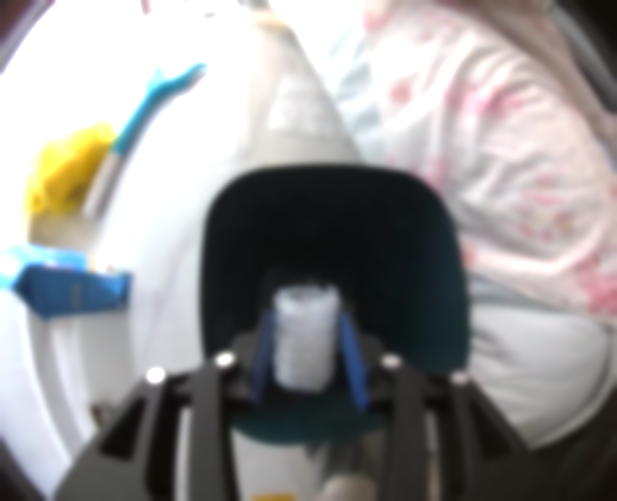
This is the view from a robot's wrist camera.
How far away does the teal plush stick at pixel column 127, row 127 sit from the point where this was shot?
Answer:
Close to 462 millimeters.
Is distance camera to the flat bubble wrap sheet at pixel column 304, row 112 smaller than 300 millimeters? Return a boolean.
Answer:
False
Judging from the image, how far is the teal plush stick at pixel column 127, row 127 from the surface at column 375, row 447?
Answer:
Just about 1041 millimeters.
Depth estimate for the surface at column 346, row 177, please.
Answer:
203 millimeters.
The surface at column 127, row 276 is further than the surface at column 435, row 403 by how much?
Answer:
Close to 342 millimeters.
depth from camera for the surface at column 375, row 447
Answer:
It's roughly 384 millimeters from the lens.
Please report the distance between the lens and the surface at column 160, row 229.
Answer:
446 millimeters from the camera.
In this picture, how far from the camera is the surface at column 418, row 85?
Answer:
Roughly 178 millimeters from the viewpoint.
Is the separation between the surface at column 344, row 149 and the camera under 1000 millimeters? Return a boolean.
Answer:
True
